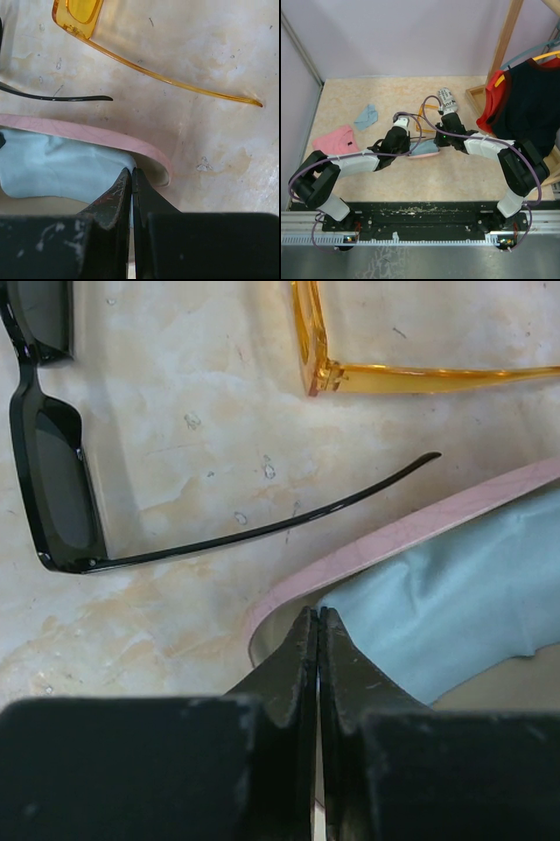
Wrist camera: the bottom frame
Question: Camera distance of the pink case at pixel (428, 521) in inches? No need to be exact. Reply in plain English.
Answer: I'd estimate 6 inches.

Question: Estimate the camera's range to the counter at pixel (207, 398). [inches] No need to be exact. Reply in plain English.
Answer: About 8 inches from the camera.

Question: Estimate depth: the spot at pixel (81, 376). [inches] No need to be exact. Reply in plain English.
Answer: I'd estimate 8 inches.

